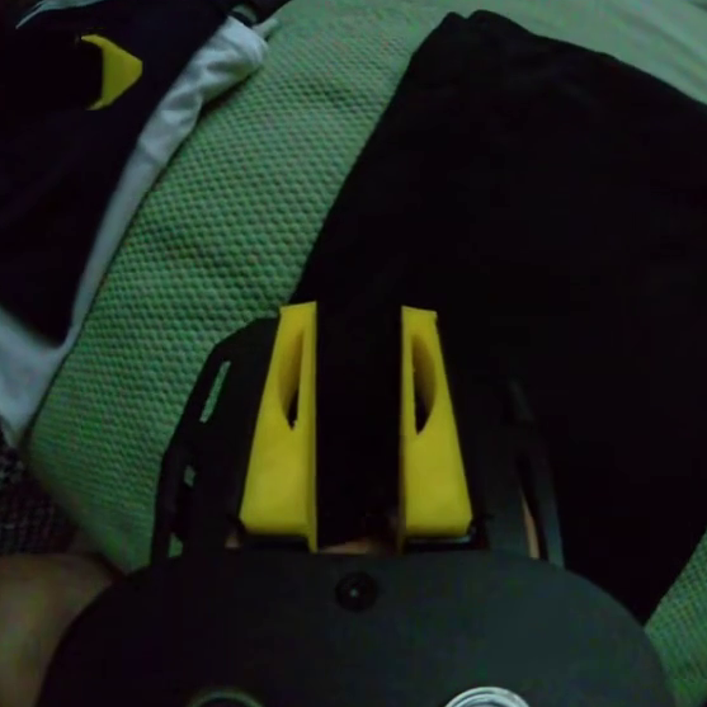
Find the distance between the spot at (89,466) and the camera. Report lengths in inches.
8.3

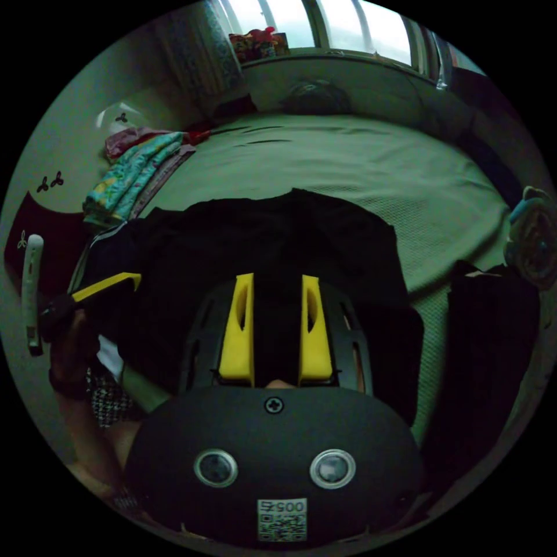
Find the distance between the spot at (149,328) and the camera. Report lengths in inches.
10.4

